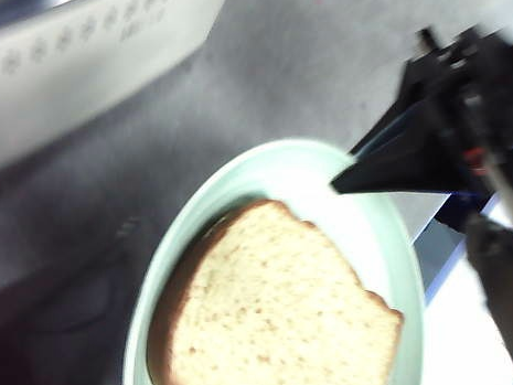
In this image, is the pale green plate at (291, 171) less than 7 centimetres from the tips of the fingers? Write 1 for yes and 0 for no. 0
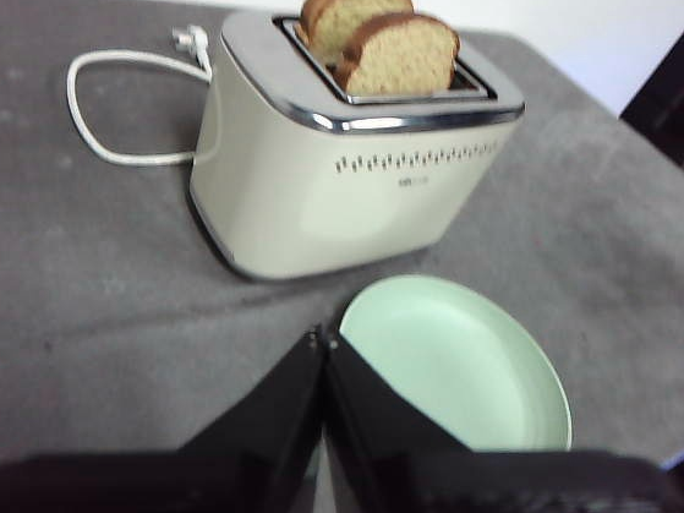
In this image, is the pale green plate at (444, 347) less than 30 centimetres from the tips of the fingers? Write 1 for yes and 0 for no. 0
